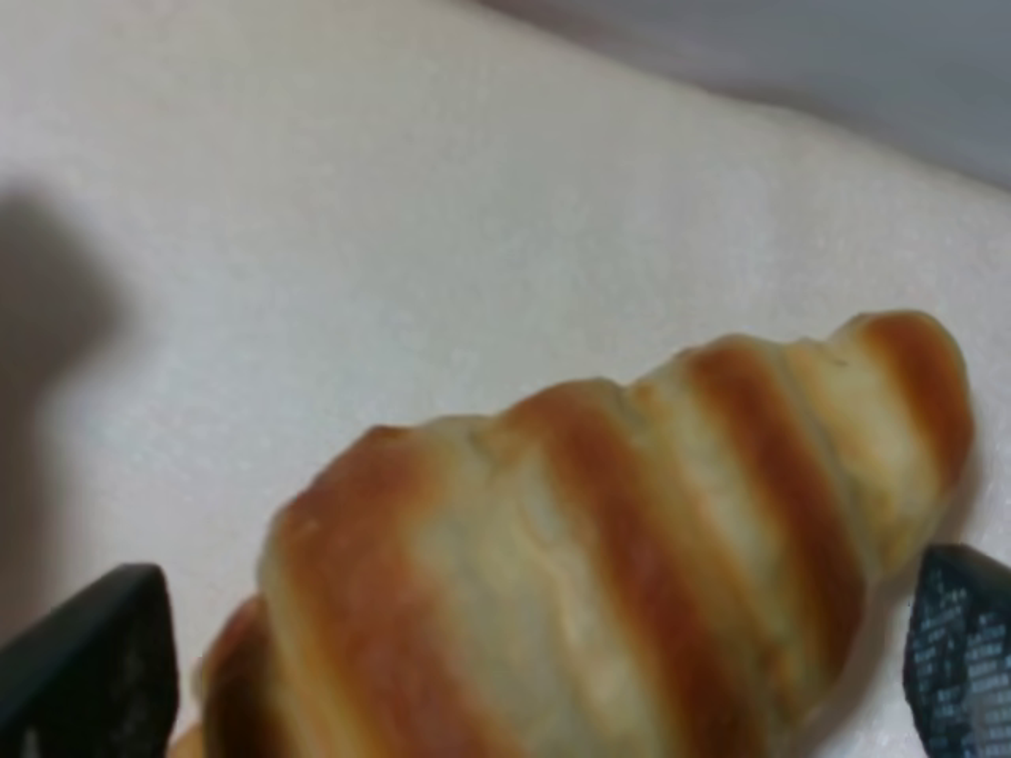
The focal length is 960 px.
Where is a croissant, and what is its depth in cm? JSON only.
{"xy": [618, 553], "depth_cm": 11.8}
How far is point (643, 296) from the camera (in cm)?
17.5
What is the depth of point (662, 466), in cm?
12.6
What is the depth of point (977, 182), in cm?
17.7
